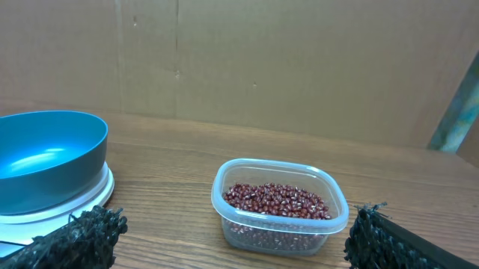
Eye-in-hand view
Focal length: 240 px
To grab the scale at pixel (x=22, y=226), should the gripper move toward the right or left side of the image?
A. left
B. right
A
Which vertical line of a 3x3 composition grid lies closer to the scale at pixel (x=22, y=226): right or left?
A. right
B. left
B
